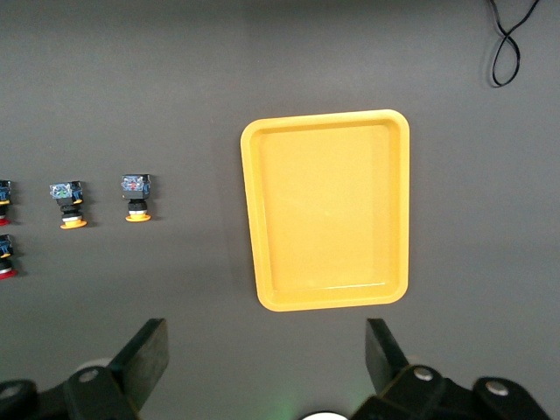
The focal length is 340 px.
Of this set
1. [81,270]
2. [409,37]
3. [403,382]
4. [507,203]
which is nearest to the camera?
[403,382]

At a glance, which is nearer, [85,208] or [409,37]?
[409,37]

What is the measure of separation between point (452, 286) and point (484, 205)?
158 mm

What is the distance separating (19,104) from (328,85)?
0.504 meters

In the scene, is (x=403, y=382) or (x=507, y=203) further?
(x=507, y=203)

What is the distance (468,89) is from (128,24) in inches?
21.45

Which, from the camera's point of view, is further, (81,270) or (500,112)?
(81,270)

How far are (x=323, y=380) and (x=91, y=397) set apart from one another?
0.660m

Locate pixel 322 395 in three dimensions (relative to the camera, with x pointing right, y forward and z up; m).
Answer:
(0.081, 0.682, -0.373)

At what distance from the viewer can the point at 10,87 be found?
0.542 meters

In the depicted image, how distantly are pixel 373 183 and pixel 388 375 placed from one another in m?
0.483

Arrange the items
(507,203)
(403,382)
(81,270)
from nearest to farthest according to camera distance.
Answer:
1. (403,382)
2. (507,203)
3. (81,270)

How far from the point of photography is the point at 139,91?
1.779 ft

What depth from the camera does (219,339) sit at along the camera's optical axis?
65.2 centimetres

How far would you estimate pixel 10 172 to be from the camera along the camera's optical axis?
22.73 inches

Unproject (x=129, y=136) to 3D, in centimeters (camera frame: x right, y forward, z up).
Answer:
(-25.5, 56.0, 12.5)

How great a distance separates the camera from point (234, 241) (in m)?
0.603

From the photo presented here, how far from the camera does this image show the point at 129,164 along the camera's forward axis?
22.53 inches

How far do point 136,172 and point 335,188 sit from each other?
341 millimetres

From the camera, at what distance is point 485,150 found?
56.1 cm

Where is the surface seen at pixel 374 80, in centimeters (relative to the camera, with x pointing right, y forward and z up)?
(14.5, 53.6, 20.7)

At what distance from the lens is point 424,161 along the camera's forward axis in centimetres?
56.6

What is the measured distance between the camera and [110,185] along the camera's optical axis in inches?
22.91
